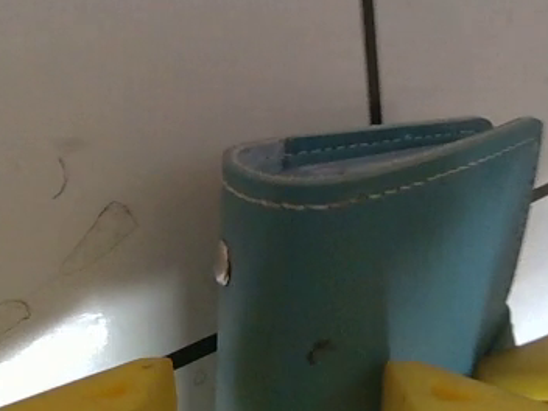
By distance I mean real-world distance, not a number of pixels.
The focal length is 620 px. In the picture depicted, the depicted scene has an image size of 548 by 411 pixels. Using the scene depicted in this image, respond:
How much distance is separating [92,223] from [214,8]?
44 millimetres

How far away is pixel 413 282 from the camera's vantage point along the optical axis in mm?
98

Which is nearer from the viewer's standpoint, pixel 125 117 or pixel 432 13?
pixel 125 117

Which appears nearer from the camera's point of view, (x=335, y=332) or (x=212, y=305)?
(x=335, y=332)

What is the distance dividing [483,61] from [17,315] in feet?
0.39

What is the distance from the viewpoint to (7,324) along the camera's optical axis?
102mm

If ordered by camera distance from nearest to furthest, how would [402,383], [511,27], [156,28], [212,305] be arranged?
1. [402,383]
2. [156,28]
3. [212,305]
4. [511,27]

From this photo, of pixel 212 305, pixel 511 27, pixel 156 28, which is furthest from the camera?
pixel 511 27

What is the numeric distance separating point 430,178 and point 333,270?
0.02 metres

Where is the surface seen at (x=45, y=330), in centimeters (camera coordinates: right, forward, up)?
(-3.9, 10.7, -2.1)

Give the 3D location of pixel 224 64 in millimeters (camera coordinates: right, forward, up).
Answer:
(-9, 113, 26)

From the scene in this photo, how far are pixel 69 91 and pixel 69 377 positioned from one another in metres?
0.05

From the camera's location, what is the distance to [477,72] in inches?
5.99

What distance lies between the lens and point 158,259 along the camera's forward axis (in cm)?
11.5

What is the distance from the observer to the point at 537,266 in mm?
188

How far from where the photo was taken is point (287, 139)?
0.397 feet

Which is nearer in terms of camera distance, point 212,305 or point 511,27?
point 212,305

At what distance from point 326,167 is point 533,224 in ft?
0.29

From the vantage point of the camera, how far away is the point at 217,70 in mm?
113

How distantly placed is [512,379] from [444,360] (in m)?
0.01

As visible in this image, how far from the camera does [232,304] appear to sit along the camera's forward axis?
93 mm

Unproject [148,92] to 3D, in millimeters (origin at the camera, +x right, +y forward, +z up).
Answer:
(-22, 106, 20)

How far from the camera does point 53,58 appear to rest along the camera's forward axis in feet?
0.32
